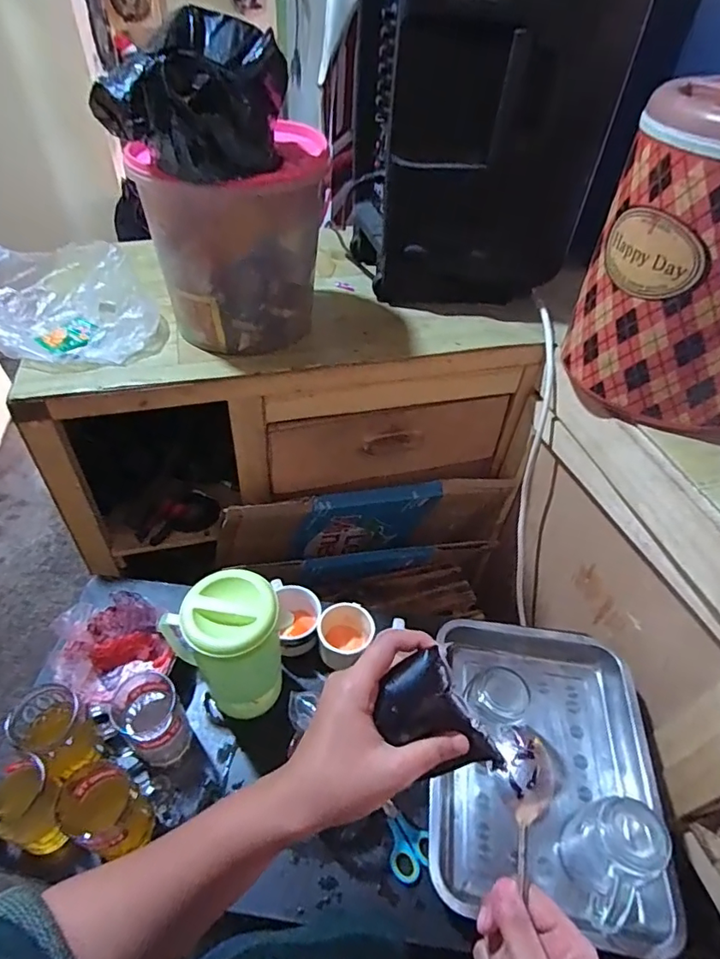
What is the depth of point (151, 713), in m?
0.60
